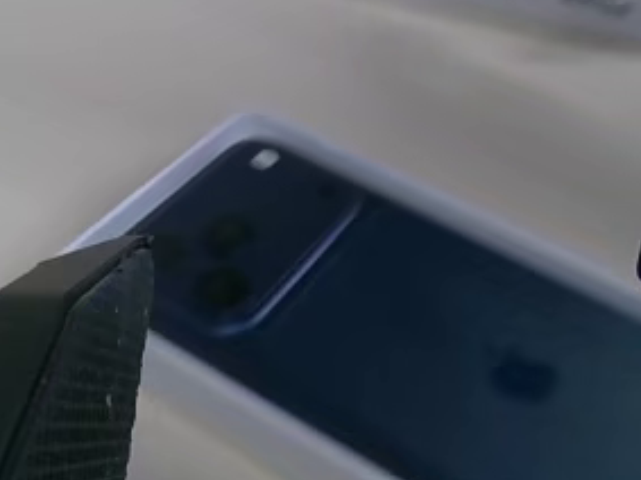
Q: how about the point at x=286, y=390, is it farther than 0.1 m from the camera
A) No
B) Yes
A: B) Yes
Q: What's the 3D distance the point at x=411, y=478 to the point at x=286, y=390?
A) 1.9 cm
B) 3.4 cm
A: B) 3.4 cm
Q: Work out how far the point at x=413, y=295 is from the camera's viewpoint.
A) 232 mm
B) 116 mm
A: A) 232 mm
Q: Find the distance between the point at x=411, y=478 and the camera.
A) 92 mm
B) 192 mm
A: B) 192 mm
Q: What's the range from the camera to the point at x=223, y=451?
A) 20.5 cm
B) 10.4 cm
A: A) 20.5 cm
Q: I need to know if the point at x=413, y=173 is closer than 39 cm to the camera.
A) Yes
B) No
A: A) Yes
